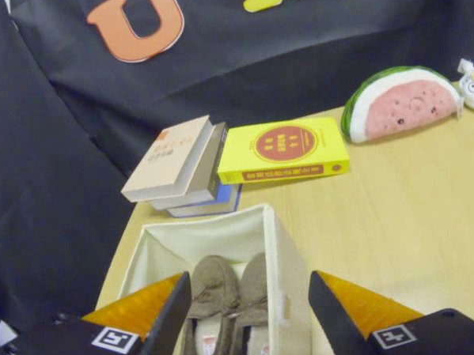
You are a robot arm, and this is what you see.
depth of the watermelon-slice plush @ column 404, row 98 (millimetres) ... 459
length of the yellow book (millimetres) ... 271
farthest of the storage box @ column 246, row 232 and the yellow book ... yellow book
